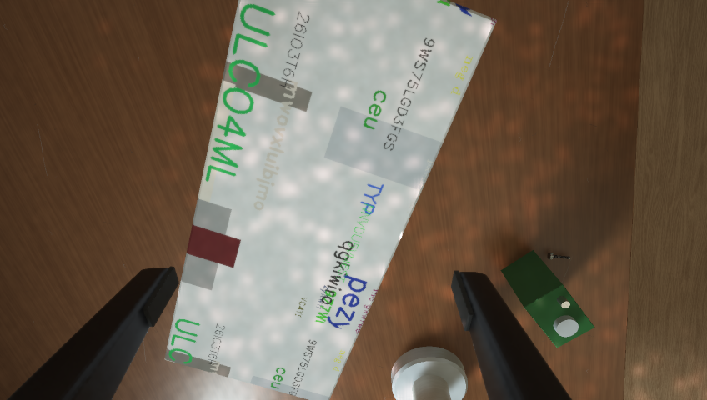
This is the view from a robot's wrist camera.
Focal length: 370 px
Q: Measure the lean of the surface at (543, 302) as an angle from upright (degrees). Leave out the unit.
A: 89
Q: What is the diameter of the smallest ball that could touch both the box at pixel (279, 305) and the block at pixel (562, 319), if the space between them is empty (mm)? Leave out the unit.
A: 182
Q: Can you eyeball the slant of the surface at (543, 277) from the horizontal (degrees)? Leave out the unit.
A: 90
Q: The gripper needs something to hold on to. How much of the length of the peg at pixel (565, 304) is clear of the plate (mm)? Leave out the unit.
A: 8
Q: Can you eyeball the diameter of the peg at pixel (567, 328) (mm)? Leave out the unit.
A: 20
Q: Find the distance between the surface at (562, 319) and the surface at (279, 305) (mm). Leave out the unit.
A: 309
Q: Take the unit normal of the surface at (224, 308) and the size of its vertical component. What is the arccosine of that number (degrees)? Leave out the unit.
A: 0
